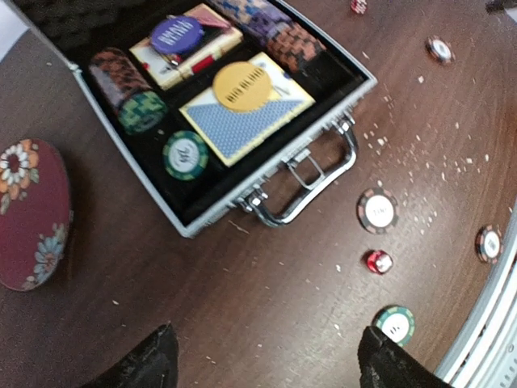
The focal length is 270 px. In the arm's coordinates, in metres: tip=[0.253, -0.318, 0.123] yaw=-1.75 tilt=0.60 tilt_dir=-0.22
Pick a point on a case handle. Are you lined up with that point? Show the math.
Case handle: at (254, 204)
Where the gripper would land if lowered straight down: (264, 294)
Error right in the picture ~ -0.008 m
Error up in the picture ~ 0.069 m
Picture right, in the arm's axes = (cos(yaw), sin(yaw)) = (cos(-1.75), sin(-1.75)) = (-0.178, -0.984)
Picture up, in the arm's axes = (-sin(yaw), cos(yaw)) = (0.984, -0.178)
Move = error right * picture right + error up * picture up = -0.008 * (-0.178, -0.984) + 0.069 * (0.984, -0.178) = (0.069, -0.004) m
New position = tip + move = (0.253, -0.318) + (0.069, -0.004) = (0.322, -0.322) m
Length of the move = sqrt(0.069**2 + (-0.004)**2) = 0.069 m
Lined up (within 0.02 m)? 0.069 >= 0.02, so no
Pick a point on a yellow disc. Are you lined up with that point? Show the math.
Yellow disc: at (243, 86)
Where the gripper would land if lowered straight down: (264, 294)
Error right in the picture ~ -0.017 m
Error up in the picture ~ 0.163 m
Picture right, in the arm's axes = (cos(yaw), sin(yaw)) = (cos(-1.75), sin(-1.75)) = (-0.178, -0.984)
Picture up, in the arm's axes = (-sin(yaw), cos(yaw)) = (0.984, -0.178)
Move = error right * picture right + error up * picture up = -0.017 * (-0.178, -0.984) + 0.163 * (0.984, -0.178) = (0.163, -0.012) m
New position = tip + move = (0.253, -0.318) + (0.163, -0.012) = (0.416, -0.330) m
Length of the move = sqrt(0.163**2 + (-0.012)**2) = 0.163 m
Lined up (within 0.02 m)? 0.163 >= 0.02, so no
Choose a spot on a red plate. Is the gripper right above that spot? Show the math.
Red plate: at (35, 190)
Where the gripper would land if lowered straight down: (264, 294)
Error right in the picture ~ -0.235 m
Error up in the picture ~ 0.084 m
Picture right, in the arm's axes = (cos(yaw), sin(yaw)) = (cos(-1.75), sin(-1.75)) = (-0.178, -0.984)
Picture up, in the arm's axes = (-sin(yaw), cos(yaw)) = (0.984, -0.178)
Move = error right * picture right + error up * picture up = -0.235 * (-0.178, -0.984) + 0.084 * (0.984, -0.178) = (0.124, 0.216) m
New position = tip + move = (0.253, -0.318) + (0.124, 0.216) = (0.377, -0.102) m
Length of the move = sqrt(0.124**2 + 0.216**2) = 0.249 m
Lined up (within 0.02 m)? 0.249 >= 0.02, so no
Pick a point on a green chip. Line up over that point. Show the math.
Green chip: at (186, 151)
Where the gripper would land if lowered straight down: (264, 294)
Error right in the picture ~ -0.063 m
Error up in the picture ~ 0.111 m
Picture right, in the arm's axes = (cos(yaw), sin(yaw)) = (cos(-1.75), sin(-1.75)) = (-0.178, -0.984)
Picture up, in the arm's axes = (-sin(yaw), cos(yaw)) = (0.984, -0.178)
Move = error right * picture right + error up * picture up = -0.063 * (-0.178, -0.984) + 0.111 * (0.984, -0.178) = (0.120, 0.042) m
New position = tip + move = (0.253, -0.318) + (0.120, 0.042) = (0.373, -0.276) m
Length of the move = sqrt(0.120**2 + 0.042**2) = 0.127 m
Lined up before the move (within 0.02 m)? 0.127 >= 0.02, so no
